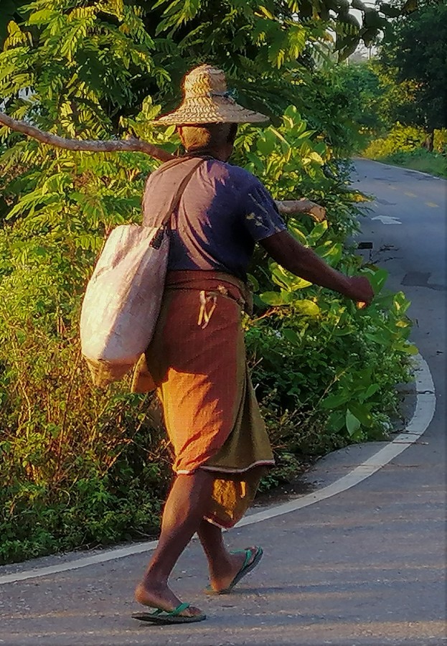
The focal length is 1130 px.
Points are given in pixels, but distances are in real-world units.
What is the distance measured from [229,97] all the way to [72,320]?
7.38ft

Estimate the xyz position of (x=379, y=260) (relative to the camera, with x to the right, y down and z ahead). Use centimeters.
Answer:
(242, -96, 1752)

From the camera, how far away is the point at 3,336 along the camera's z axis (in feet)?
20.3

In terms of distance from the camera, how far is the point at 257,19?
27.8 ft

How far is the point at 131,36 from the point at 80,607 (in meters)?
5.00

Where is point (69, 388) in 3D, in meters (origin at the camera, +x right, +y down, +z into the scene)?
(-0.79, 0.34, 5.79)

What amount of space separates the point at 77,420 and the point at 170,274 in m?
1.82

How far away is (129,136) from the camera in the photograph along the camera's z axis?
7.06 metres

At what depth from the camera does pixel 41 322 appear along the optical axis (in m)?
6.26

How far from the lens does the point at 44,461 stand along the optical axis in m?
5.67

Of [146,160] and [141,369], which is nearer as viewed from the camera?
[141,369]

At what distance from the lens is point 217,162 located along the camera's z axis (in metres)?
4.23

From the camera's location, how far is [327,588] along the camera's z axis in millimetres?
4711

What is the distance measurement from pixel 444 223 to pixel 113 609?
2028 cm

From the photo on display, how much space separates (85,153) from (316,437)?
234cm

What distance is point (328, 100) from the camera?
10.3 meters

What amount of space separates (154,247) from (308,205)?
1.24 metres

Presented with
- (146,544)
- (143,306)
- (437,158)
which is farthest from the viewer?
(437,158)

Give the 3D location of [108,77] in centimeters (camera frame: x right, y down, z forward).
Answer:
(-83, -178, 820)

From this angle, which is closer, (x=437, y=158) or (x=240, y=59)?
(x=240, y=59)

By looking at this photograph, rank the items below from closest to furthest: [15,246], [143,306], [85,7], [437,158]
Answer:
[143,306] < [15,246] < [85,7] < [437,158]

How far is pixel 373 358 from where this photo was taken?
8.12 meters

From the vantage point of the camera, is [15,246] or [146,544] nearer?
[146,544]
